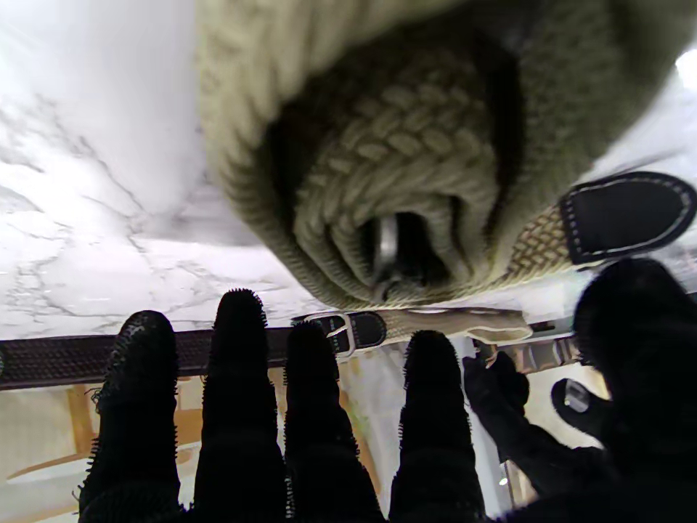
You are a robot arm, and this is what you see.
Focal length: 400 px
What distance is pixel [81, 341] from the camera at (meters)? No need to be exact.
0.29
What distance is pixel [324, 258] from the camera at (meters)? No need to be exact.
0.09
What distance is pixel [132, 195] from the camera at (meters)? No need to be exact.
0.11
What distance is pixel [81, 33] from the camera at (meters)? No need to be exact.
0.06
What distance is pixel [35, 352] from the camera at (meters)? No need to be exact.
0.27
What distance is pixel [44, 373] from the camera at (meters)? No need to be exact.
0.28
